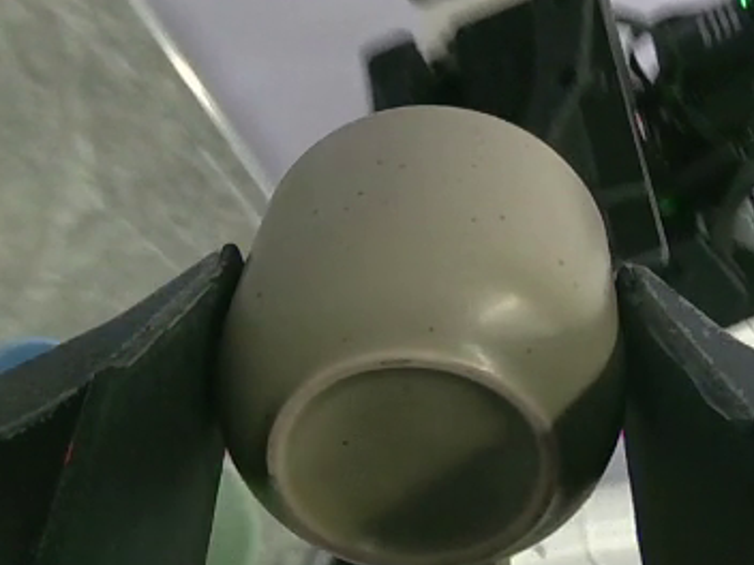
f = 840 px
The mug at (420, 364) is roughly 6.4 cm across.
